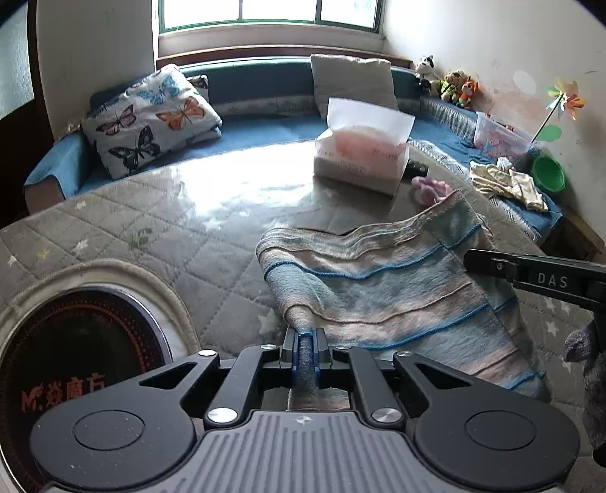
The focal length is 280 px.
Input: From the viewpoint of this shot, is the quilted counter at 151,227 under 40 cm away?
Output: Yes
Input: Depth comparison between the striped towel at 386,288 and the surface at 92,173: which is farther?
Output: Looks like the surface at 92,173.
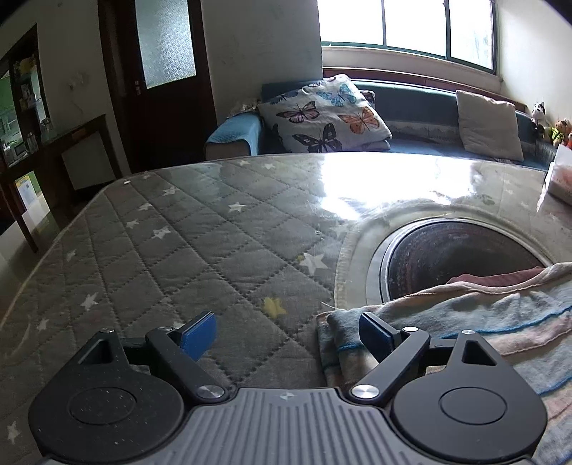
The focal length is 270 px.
Input: From the viewpoint of this shot, is the round burner at 458,254 under 20 cm away?
Output: No
Input: Depth comparison between the quilted table at 200,236 and the surface at 288,336: which is farther?
Output: Looks like the quilted table at 200,236.
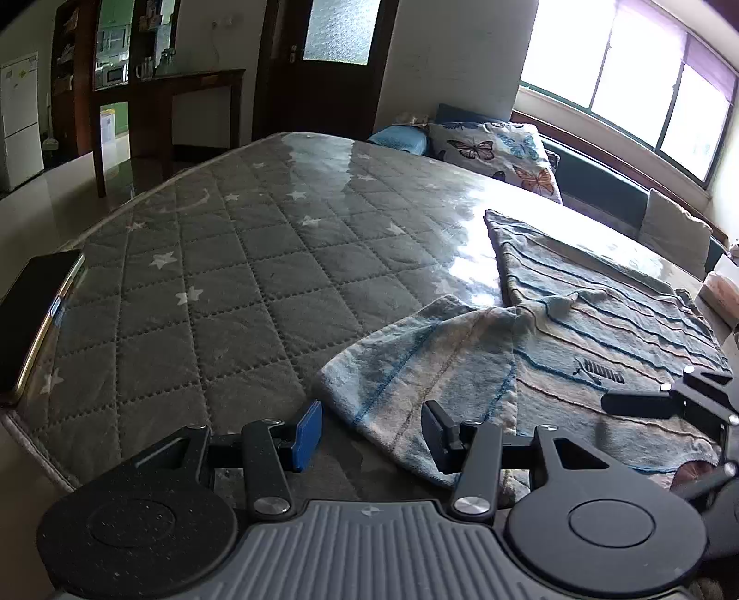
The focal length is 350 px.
Input: From the viewpoint of this shot, is the mattress at 240,277 under 51 cm away?
Output: Yes
Input: Depth comparison between the sleeve at 416,369 and the striped shirt at 596,342: which is farther?
Output: Looks like the striped shirt.
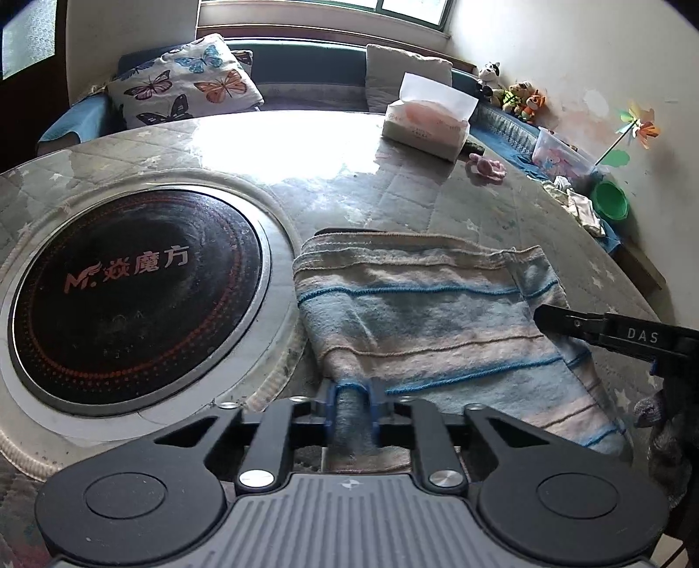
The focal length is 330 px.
Input: From the viewpoint of this shot, is the tissue box at 425,124 under 80 cm away?
Output: Yes
Input: Depth comparison between the butterfly pillow at 184,85 and the black round cooktop at 131,297: which is farther?
Output: Looks like the butterfly pillow.
